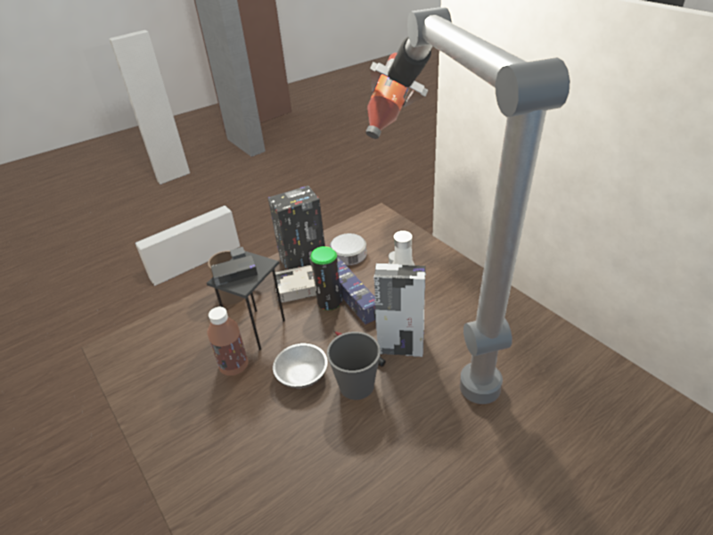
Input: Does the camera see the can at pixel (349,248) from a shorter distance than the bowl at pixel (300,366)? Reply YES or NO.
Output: NO
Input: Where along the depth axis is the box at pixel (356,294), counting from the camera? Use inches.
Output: 43.1in or so.
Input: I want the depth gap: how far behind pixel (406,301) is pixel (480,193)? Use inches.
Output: Close to 19.1in.
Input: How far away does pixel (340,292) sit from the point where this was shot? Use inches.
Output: It's about 44.1in away.
